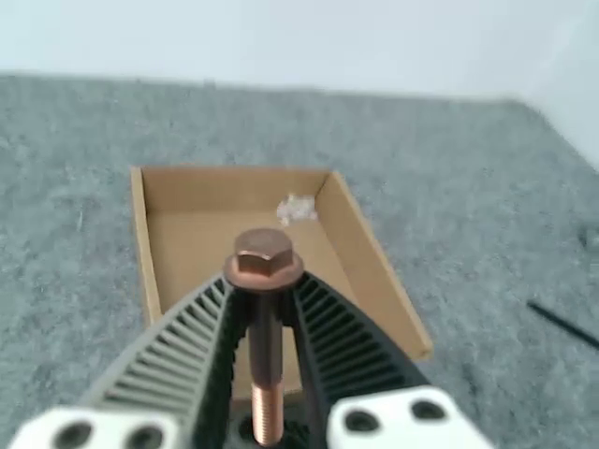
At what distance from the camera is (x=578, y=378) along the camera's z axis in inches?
12.63

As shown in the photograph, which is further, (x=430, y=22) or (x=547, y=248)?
(x=430, y=22)

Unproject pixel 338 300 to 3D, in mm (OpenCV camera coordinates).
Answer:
(10, 19, 108)

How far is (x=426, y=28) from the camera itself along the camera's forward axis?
1.612ft

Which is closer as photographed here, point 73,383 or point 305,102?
point 73,383

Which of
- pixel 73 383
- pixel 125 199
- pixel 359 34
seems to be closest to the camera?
pixel 73 383

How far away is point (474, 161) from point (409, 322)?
0.31 meters

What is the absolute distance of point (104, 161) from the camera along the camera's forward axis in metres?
0.32

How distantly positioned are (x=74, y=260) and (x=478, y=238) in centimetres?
33.8

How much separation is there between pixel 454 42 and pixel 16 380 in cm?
55.0

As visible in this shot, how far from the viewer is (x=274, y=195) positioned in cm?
32.8

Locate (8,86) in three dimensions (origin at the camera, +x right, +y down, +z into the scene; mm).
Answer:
(-239, -115, 348)

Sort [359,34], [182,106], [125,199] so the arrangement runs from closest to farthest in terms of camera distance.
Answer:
[125,199] → [182,106] → [359,34]

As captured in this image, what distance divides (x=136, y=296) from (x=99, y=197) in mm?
86

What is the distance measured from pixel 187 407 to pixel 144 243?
0.17 m

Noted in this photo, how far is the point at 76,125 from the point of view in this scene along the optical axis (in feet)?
1.12

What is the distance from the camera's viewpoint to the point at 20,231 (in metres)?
0.26

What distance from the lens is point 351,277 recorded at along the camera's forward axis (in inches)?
12.25

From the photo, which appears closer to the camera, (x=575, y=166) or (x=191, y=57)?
(x=191, y=57)

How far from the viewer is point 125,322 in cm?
24.5

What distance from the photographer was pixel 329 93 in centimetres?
50.5

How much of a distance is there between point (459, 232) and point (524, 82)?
378mm

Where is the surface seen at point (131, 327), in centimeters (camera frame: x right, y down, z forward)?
(-9.6, 5.9, 24.4)
